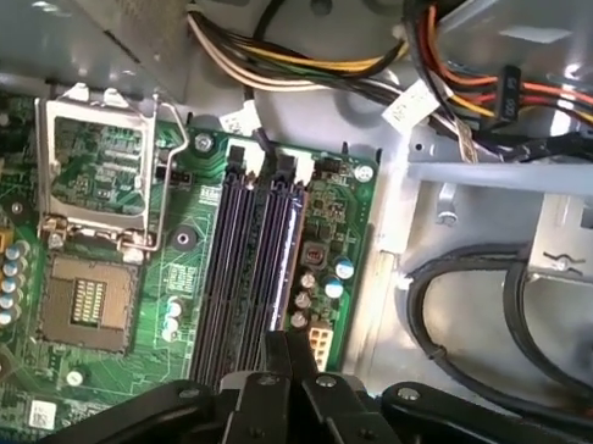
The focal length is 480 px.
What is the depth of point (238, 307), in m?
0.21
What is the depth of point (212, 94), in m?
0.22
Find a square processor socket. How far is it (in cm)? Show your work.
Location: (89, 301)
Edge pixels: (44, 297), (135, 310)
Apparent size = √((135 - 44)² + (310 - 297)²) = 92 px
Real size ≈ 4.1 cm
Distance from the camera = focal length · real size / apparent size = 480 · 4.1 / 92 = 21.4 cm
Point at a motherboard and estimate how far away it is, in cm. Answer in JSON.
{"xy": [100, 245], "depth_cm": 21.6}
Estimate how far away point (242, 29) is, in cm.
21.6
